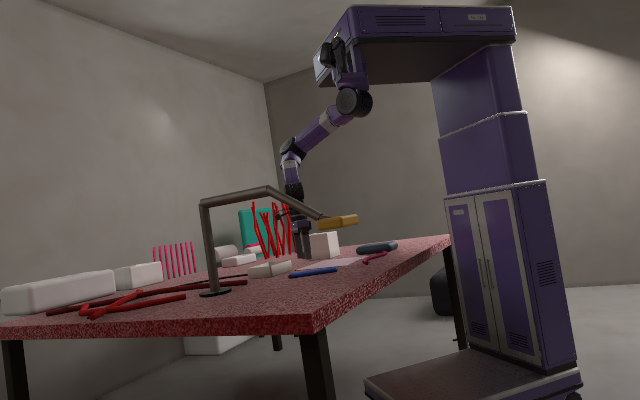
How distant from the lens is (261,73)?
16.106ft

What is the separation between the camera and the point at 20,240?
8.423 feet

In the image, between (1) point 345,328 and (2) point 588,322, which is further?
(1) point 345,328

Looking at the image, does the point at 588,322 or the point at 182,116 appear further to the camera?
the point at 182,116

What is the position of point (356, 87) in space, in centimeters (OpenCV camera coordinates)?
(14.9, -45.8, 176.0)

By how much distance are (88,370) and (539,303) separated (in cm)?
270.3

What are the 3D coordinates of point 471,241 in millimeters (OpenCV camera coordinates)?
(705, 193, 2012)

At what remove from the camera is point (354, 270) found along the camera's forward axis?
5.492 ft

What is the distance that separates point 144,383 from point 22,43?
93.91 inches

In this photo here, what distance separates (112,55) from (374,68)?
2434mm

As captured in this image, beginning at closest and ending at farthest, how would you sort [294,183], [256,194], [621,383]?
[256,194] → [294,183] → [621,383]

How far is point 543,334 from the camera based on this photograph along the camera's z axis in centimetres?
169.9

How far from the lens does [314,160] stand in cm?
497.3

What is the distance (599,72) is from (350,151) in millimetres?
2384

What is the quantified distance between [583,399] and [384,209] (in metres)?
2.89

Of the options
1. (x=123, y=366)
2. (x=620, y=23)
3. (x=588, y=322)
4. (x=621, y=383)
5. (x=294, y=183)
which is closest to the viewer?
(x=294, y=183)

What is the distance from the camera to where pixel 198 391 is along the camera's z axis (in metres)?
2.68

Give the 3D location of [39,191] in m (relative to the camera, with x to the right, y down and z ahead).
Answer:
(-1.759, -0.053, 2.710)

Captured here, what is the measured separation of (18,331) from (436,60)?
196.9 cm

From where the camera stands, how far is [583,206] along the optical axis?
3.79 metres

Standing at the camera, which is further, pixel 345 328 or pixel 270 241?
pixel 345 328

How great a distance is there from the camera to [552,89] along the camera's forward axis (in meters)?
3.87

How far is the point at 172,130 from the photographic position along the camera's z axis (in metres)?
3.80
